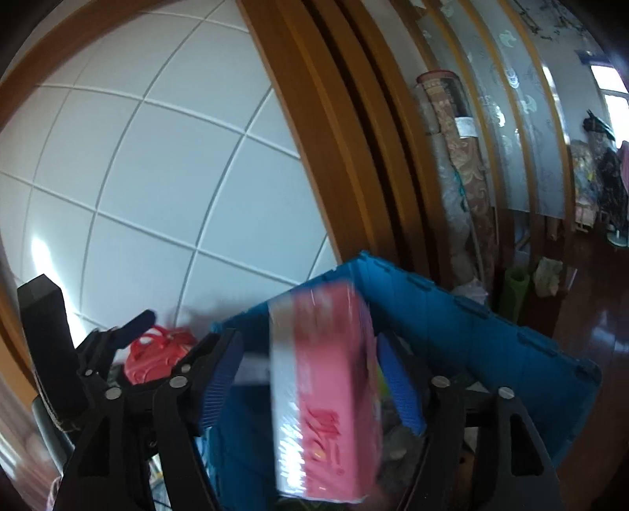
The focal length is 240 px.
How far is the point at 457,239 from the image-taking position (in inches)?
36.16

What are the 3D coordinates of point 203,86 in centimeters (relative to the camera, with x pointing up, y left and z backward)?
(62.2, 36.4, -59.6)

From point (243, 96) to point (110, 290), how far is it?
834 mm

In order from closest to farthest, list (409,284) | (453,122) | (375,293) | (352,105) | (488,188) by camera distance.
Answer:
(409,284) → (375,293) → (352,105) → (453,122) → (488,188)

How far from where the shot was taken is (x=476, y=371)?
28.6 centimetres

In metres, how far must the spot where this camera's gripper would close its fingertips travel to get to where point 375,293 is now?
0.454

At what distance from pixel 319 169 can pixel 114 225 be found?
0.719 m

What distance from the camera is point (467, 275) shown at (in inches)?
37.37

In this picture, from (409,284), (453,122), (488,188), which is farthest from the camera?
(488,188)

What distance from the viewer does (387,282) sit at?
49.1cm

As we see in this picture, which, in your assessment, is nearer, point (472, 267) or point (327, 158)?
point (327, 158)

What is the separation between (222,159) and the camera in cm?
70.1

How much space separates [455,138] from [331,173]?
621mm

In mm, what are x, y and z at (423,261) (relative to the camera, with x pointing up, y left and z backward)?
(27, -455, -901)

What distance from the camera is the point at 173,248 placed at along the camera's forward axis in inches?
28.35

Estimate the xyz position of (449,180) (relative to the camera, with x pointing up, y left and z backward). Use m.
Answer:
(0.369, -0.587, -0.852)

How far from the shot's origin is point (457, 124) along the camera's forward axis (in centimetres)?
76.0

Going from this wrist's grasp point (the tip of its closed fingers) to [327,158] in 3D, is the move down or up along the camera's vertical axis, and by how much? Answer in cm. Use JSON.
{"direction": "up", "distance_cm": 37.8}

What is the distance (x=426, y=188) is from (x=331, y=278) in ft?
1.850

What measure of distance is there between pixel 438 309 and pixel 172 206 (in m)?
0.785

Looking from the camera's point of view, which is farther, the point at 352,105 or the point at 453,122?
the point at 453,122

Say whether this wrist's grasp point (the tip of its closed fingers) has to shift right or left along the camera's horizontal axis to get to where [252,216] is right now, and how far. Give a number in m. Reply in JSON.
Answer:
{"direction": "left", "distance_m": 0.195}

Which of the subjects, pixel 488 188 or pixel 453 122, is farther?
pixel 488 188

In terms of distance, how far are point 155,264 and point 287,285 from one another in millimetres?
487

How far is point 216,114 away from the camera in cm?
64.7

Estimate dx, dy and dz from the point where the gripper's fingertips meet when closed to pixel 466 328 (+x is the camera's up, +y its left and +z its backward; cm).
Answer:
(-5.0, -22.7, -16.5)

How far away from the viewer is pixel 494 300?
1.091 meters
